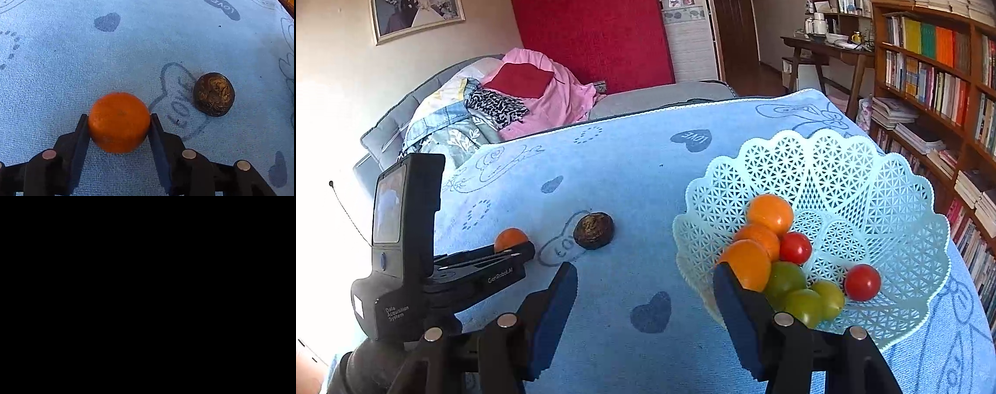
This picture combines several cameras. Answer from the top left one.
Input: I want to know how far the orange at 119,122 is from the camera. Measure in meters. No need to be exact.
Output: The orange at 119,122 sits about 0.10 m away.
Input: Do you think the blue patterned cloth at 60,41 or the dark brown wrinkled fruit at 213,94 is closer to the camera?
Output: The dark brown wrinkled fruit is closer.
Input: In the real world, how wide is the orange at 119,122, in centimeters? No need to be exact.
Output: Around 4 cm across.
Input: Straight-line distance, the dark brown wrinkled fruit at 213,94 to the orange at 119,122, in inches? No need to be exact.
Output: Straight line: 3 in.
